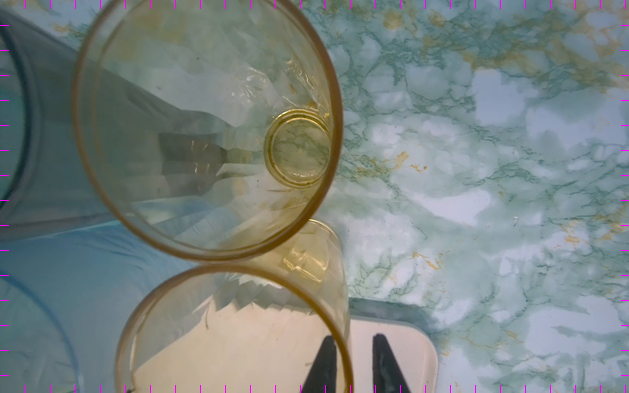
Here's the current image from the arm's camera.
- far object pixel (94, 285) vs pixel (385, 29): pixel (385, 29)
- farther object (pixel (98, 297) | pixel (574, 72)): pixel (574, 72)
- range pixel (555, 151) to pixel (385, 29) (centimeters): 16.8
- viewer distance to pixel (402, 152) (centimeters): 20.7
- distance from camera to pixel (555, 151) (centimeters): 18.6
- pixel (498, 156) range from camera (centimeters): 19.4
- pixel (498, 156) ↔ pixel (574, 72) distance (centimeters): 8.4
